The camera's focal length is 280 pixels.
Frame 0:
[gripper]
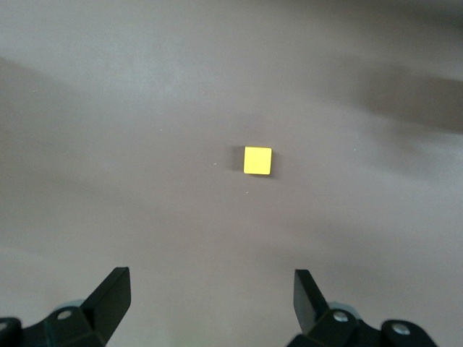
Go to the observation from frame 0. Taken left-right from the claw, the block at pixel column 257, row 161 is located six centimetres right.
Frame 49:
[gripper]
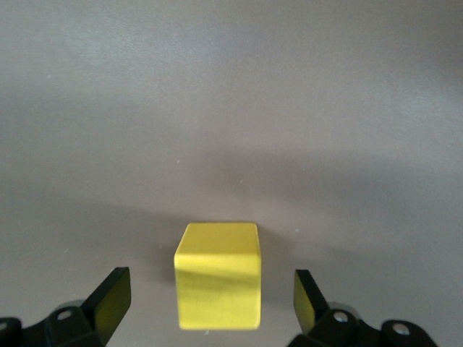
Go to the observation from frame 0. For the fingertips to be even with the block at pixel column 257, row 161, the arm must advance thirty-seven centimetres.
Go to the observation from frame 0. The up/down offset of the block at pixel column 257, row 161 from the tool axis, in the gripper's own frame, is four centimetres up.
